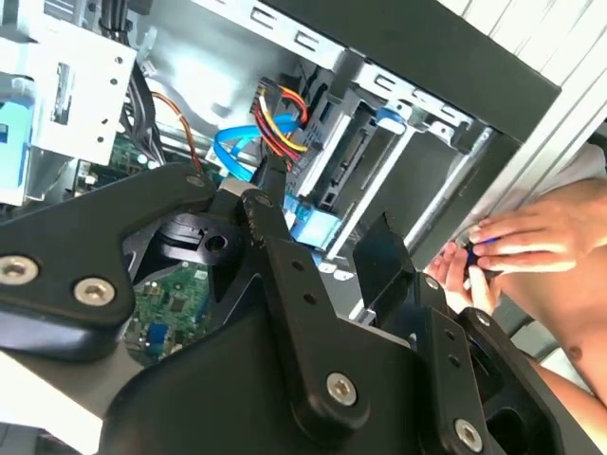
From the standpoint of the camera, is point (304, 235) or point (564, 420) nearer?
point (564, 420)

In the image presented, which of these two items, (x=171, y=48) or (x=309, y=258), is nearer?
(x=309, y=258)

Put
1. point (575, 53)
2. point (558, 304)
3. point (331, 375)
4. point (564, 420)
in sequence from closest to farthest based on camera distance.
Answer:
point (331, 375), point (564, 420), point (575, 53), point (558, 304)

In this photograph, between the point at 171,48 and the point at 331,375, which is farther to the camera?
the point at 171,48

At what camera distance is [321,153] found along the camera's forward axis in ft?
0.776

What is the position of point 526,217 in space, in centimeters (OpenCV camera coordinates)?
(28.0, -1.0, 46.4)

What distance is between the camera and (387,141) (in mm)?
232

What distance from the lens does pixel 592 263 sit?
653 mm

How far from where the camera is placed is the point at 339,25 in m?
0.169

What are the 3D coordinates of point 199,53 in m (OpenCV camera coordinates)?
(-0.086, -0.146, 0.316)

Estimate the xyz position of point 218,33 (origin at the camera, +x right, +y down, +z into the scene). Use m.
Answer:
(-0.069, -0.160, 0.312)

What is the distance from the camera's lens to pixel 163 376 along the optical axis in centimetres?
5.7

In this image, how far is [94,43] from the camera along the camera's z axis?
6.34 inches

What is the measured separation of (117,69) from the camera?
0.169 metres

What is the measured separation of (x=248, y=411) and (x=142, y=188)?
5.8 centimetres

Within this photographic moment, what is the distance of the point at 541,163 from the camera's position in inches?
18.87

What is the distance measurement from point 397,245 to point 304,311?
2.73 inches

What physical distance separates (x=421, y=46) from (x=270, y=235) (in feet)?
0.460

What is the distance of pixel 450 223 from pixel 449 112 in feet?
0.252

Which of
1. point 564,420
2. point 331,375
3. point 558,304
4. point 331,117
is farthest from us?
point 558,304

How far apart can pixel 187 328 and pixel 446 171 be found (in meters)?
0.367

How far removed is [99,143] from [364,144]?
0.146m

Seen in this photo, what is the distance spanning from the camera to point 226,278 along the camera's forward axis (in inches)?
4.22
